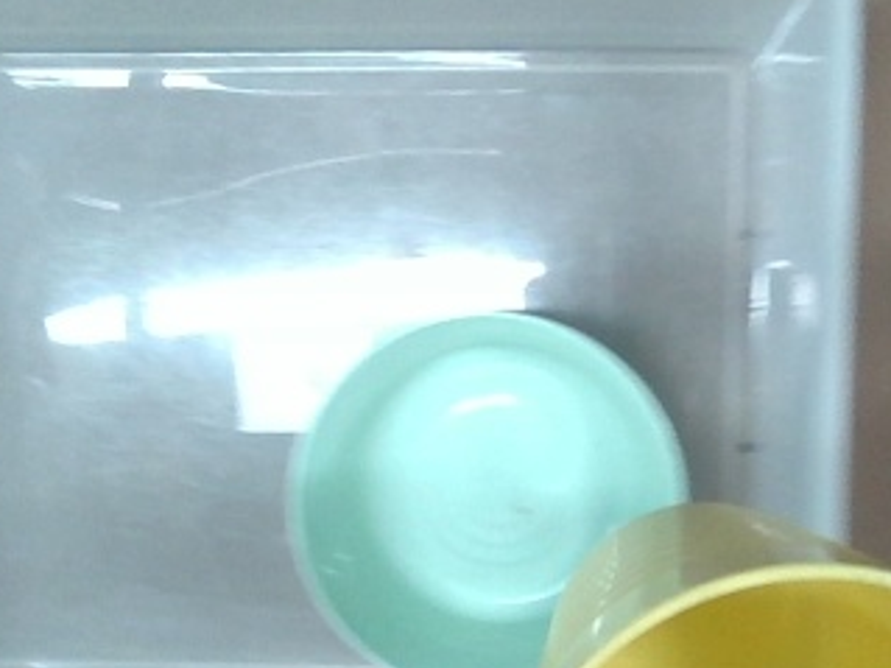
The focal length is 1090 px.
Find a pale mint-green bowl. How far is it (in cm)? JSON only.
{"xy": [476, 456], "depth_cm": 37.4}
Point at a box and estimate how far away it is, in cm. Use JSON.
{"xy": [65, 199], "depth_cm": 36.6}
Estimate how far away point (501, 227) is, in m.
0.366
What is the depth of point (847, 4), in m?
0.259
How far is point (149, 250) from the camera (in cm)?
36.8
